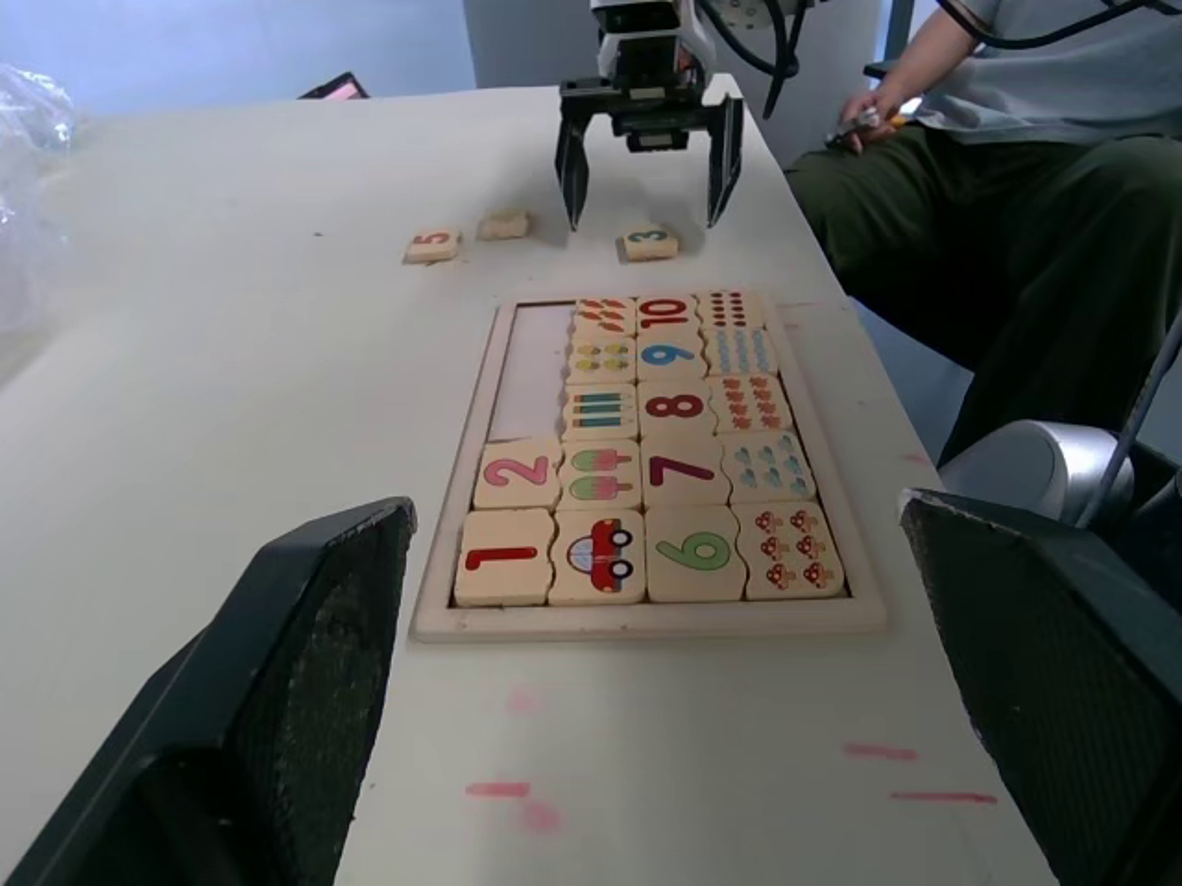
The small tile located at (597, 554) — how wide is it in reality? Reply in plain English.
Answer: The estimated width of the small tile located at (597, 554) is 2.7 centimetres.
